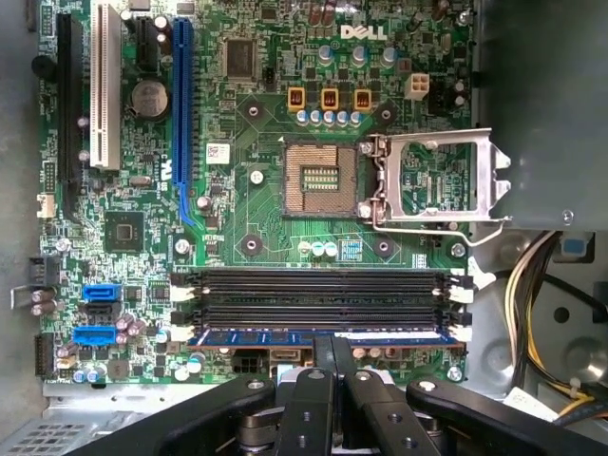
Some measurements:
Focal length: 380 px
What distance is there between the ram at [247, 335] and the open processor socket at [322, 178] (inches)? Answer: It comes to 3.8 in.
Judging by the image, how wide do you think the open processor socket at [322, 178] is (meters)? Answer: I'd put it at 0.040 m.
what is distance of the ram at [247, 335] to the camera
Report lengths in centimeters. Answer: 19.8 cm or so.
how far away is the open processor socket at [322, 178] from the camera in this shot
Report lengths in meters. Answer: It's roughly 0.213 m from the lens.
